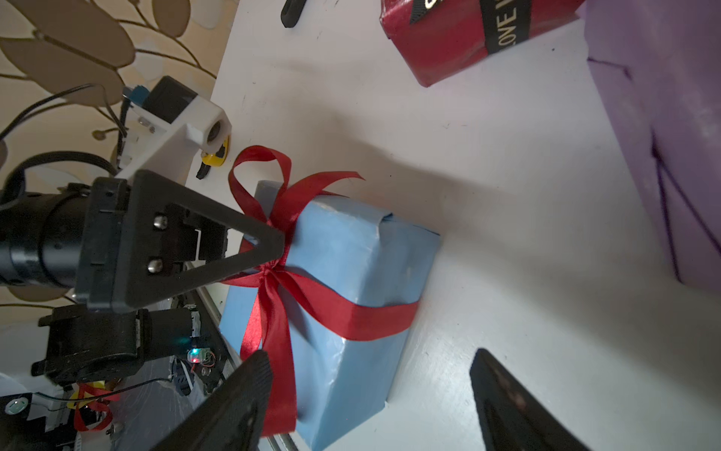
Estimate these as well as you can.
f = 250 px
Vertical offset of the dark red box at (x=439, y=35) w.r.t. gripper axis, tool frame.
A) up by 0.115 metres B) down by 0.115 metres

A

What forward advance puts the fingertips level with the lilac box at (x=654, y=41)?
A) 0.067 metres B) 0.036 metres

B

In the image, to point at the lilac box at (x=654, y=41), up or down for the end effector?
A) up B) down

A

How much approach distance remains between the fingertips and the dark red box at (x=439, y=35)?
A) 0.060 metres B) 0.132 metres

B

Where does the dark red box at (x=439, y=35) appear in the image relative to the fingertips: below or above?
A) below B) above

B

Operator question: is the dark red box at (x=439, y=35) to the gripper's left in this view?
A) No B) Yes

A

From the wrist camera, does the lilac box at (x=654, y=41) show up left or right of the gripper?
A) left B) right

B

